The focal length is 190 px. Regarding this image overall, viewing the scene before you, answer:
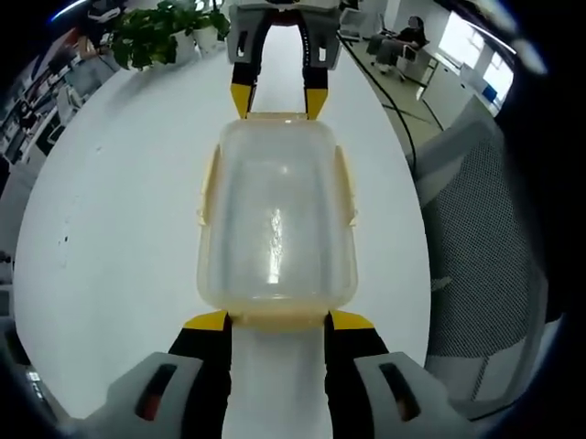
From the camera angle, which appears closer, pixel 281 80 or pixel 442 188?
pixel 442 188

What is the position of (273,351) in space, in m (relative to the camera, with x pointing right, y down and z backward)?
(-0.014, 0.126, -0.156)

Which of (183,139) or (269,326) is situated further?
(183,139)

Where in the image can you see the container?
(276, 219)

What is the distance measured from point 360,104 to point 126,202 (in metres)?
0.436

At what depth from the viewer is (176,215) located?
0.203 meters

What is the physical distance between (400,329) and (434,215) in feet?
0.582

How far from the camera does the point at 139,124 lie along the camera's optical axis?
0.889ft

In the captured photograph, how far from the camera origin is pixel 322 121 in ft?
0.911

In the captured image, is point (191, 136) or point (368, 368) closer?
point (368, 368)

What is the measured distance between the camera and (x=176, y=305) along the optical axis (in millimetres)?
166

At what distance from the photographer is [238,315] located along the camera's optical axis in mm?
102

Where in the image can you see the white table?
(119,229)

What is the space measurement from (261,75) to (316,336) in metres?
0.473

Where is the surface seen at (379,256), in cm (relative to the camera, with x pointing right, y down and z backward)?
(10.3, 4.0, -19.9)

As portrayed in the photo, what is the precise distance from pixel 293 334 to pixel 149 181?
10.46 inches

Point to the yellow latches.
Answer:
(210, 187)

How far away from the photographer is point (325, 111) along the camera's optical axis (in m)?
0.289

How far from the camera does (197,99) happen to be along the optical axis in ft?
0.970

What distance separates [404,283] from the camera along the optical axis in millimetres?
187
